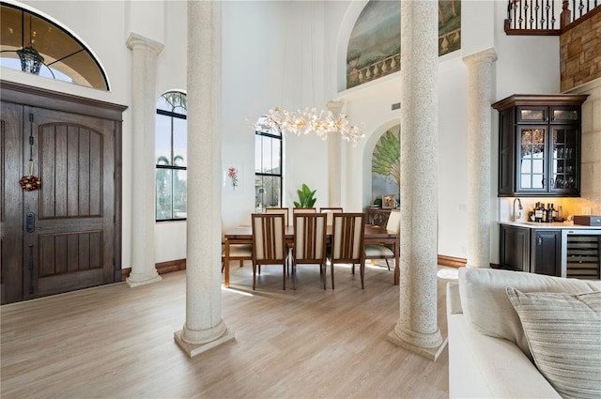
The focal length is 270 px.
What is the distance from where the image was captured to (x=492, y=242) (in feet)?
15.6

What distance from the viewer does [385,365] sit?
6.98 feet

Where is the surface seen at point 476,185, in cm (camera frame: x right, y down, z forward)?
(297, -24, 463)

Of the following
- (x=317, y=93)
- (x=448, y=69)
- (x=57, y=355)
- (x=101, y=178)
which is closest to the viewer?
(x=57, y=355)

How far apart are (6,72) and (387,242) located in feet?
17.3

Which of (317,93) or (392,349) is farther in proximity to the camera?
(317,93)

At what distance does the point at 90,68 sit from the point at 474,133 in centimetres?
608

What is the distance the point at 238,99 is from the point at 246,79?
55 centimetres

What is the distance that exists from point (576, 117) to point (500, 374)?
5.15m

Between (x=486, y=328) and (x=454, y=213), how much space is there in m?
4.41

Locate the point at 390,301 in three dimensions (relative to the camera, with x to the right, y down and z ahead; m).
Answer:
(1.11, 1.26, 3.38)

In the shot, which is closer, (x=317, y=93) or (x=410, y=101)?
(x=410, y=101)

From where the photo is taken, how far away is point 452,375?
1.50m

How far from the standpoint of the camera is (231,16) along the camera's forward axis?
5.74 meters

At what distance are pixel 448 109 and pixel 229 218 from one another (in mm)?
4778

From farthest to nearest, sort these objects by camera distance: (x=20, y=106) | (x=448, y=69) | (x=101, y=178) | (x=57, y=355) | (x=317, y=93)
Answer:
(x=317, y=93)
(x=448, y=69)
(x=101, y=178)
(x=20, y=106)
(x=57, y=355)

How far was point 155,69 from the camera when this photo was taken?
4438 mm

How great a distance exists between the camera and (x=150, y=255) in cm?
424

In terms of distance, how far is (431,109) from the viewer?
7.72ft

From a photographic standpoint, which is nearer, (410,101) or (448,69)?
(410,101)

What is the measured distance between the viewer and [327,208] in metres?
5.49

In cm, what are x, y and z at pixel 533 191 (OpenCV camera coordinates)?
(365, -12, 429)

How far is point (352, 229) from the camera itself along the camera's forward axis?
379cm
